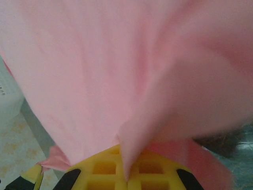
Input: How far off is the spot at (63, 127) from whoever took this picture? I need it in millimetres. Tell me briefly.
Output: Relative to the camera, the spot at (63, 127) sits at a depth of 348 mm.
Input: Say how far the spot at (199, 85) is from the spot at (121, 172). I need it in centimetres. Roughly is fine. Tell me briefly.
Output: Measured in 3D, the distance from the spot at (199, 85) to the spot at (121, 172) is 10 cm.
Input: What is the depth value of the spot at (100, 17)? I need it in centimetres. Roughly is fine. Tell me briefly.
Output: From where the picture was taken, the spot at (100, 17) is about 19 cm away.
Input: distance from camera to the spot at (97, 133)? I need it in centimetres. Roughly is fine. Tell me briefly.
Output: Measured from the camera, the spot at (97, 133) is 27 cm away.
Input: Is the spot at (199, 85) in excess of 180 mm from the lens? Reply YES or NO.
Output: NO
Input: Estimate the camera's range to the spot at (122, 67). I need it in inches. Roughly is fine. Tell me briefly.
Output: The z-distance from the camera to the spot at (122, 67) is 7 in.
